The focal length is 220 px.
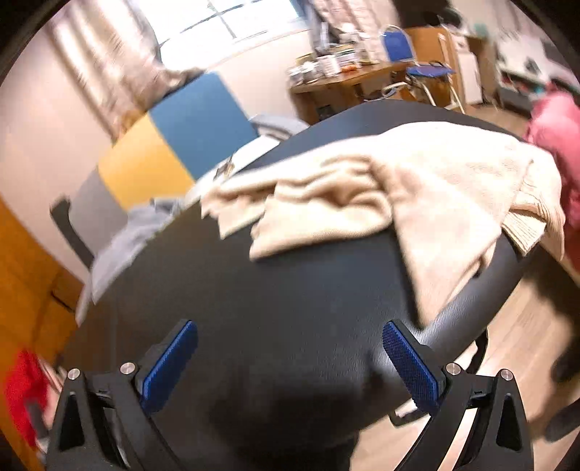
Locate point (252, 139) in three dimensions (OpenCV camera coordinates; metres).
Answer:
(-0.172, -0.541, 0.956)

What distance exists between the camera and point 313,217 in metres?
0.276

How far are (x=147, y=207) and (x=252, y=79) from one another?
36.68 inches

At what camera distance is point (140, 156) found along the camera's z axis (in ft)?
2.664

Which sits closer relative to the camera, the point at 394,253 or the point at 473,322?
the point at 473,322

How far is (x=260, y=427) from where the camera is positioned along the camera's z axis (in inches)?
6.34

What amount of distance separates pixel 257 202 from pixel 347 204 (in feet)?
0.559

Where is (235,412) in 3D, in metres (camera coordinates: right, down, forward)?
(-0.055, 0.163, 0.180)

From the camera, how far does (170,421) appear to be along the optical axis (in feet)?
0.625

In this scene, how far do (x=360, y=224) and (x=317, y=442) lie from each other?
0.226 m

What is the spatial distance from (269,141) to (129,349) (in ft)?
2.627

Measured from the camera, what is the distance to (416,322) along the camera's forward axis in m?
0.161

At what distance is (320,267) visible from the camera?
24.5 centimetres

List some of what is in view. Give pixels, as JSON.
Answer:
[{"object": "cream sweater", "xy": [416, 188]}]

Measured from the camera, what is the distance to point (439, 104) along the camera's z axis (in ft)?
3.533

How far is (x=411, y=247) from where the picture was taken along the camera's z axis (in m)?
0.184

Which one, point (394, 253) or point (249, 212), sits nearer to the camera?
point (394, 253)

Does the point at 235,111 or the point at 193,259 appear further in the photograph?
the point at 235,111
